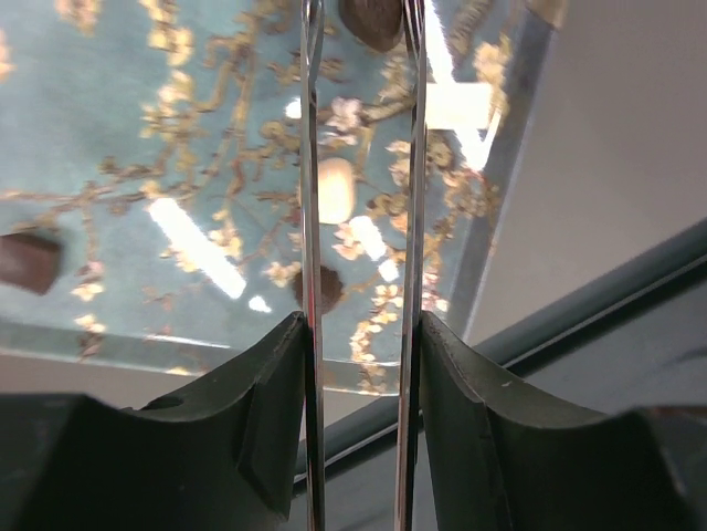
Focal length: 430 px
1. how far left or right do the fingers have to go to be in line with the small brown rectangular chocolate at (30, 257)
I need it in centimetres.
Roughly 17.2 cm left for the small brown rectangular chocolate at (30, 257).
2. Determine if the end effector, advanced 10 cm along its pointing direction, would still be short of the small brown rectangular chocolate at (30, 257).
No
